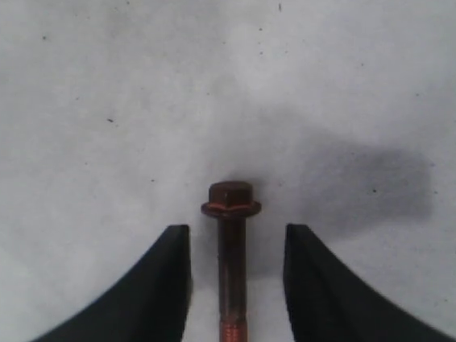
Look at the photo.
Input: How far apart are the spot at pixel (98, 230) and the spot at pixel (196, 316) in real space, point to point? Roughly is fine.
Output: approximately 0.05 meters
Input: please estimate depth for the bolt at (233, 270)
Roughly is fine.
Output: approximately 0.13 meters
Input: What is the distance between the bolt at (233, 270) and the spot at pixel (421, 162), measured point to point? Roughly is fine.
Output: approximately 0.08 meters
Input: How far does the spot at pixel (7, 159) lie from the point of view of this shot? Roughly is fine.
Output: approximately 0.14 meters
Input: Is the camera more than 0.3 meters away from the spot at pixel (196, 316)?
Output: no
Input: What's the distance to the spot at pixel (421, 162) from the camera position? Roughly is fine.
Output: approximately 0.14 meters
Input: What distance is there between the spot at pixel (74, 83) and the spot at pixel (296, 302)? Roughly is fine.
Output: approximately 0.10 meters
